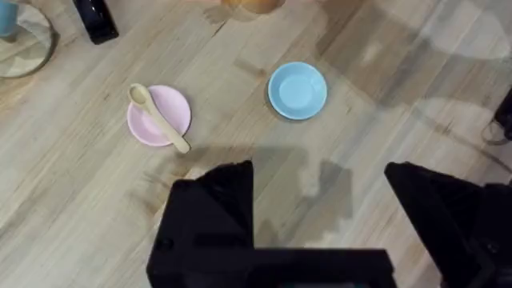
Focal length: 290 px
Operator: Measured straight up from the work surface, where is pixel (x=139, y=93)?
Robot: 16 millimeters
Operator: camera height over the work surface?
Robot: 384 millimeters
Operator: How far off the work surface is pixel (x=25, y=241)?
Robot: 0 millimeters
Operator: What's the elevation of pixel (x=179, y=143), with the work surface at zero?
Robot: 19 millimeters
